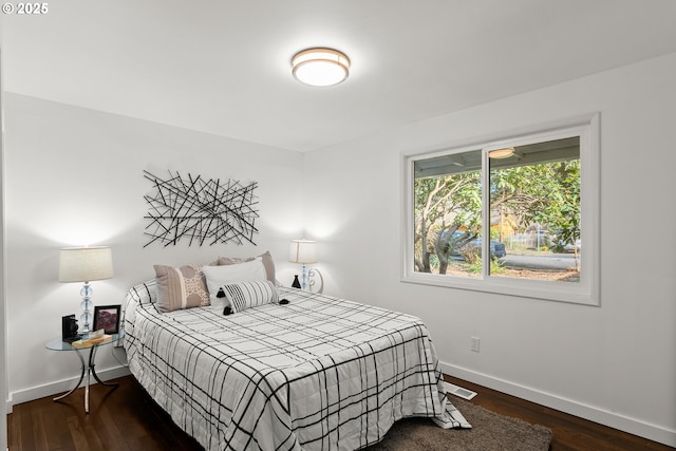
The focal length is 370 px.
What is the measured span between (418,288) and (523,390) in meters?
1.19

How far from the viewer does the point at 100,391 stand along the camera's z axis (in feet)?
9.87

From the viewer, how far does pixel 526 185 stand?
3051 millimetres

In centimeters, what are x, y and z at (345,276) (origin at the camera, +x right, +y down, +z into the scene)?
(9, 60, 432)

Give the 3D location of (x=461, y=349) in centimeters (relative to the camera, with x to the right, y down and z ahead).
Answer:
(110, 110, 327)

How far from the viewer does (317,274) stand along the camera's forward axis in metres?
4.64

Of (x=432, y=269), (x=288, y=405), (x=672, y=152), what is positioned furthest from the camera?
(x=432, y=269)

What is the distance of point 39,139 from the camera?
2936 mm

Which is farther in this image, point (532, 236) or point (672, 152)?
point (532, 236)

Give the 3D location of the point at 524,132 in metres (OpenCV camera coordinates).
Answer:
(1.49, -0.74, 2.92)

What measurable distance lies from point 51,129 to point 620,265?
441 cm

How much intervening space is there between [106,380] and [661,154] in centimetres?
456

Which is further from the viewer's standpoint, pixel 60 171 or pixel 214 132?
pixel 214 132

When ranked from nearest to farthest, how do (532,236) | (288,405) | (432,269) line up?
(288,405)
(532,236)
(432,269)

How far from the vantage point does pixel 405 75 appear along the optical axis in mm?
2578

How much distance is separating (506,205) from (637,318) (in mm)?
1205

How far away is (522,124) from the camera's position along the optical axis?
114 inches

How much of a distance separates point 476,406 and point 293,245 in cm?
257

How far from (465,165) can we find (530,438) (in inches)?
87.3

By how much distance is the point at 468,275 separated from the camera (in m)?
3.39

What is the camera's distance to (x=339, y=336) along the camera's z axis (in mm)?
2373

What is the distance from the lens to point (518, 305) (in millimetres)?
2930
